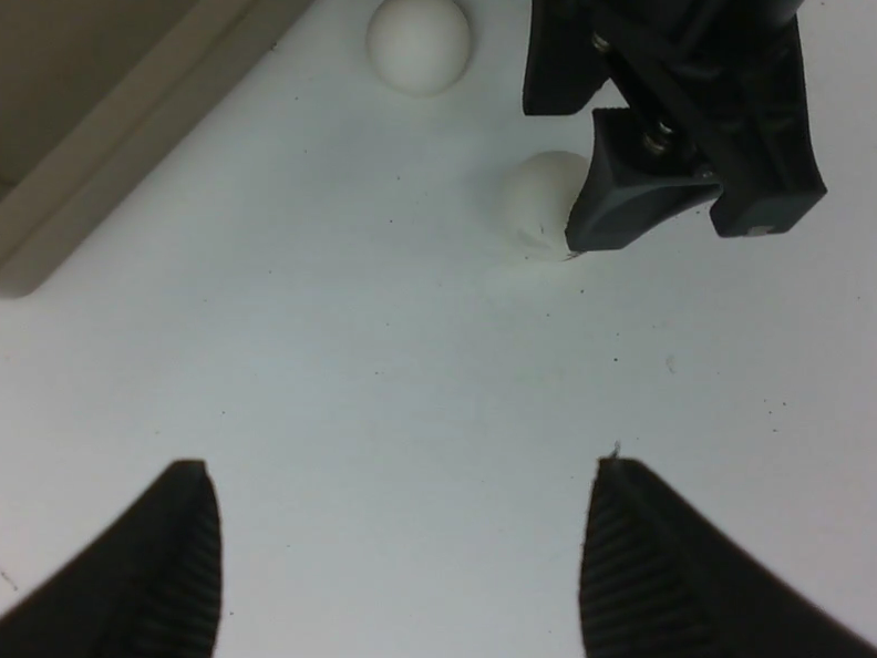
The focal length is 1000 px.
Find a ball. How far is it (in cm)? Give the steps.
Position in the image: (421, 32)
Edge pixels: (367, 29), (469, 55)
Apparent size = √((469 - 367)² + (55 - 29)²) = 105 px
Physical size ≈ 4.1 cm
Distance from the camera = focal length · physical size / apparent size = 1000 · 4.1 / 105 = 39.0 cm
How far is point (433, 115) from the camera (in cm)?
40.7
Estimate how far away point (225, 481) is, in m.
0.364
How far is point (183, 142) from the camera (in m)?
0.409
